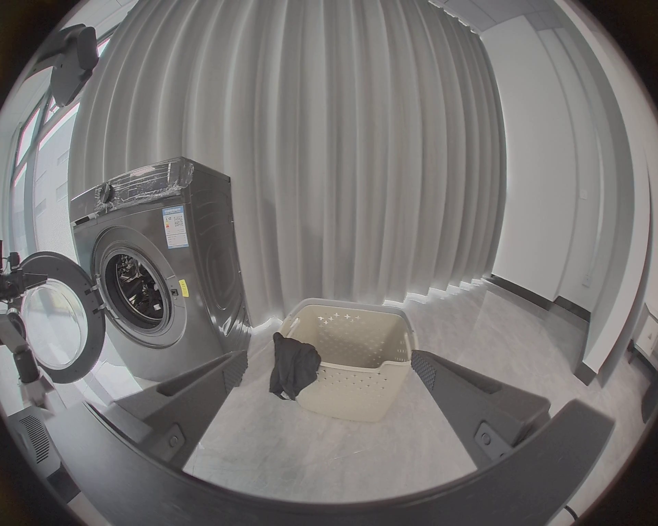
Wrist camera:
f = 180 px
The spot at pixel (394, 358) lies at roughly 56.4 centimetres from the camera.
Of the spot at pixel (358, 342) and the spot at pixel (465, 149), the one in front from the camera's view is the spot at pixel (358, 342).
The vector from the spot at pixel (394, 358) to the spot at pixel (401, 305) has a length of 70.7 centimetres.
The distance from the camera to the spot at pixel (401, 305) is 121.0 centimetres.
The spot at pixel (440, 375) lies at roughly 7.1 centimetres from the camera.
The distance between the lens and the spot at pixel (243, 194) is 76.6 centimetres.
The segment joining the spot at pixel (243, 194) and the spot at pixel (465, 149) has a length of 150.2 centimetres.
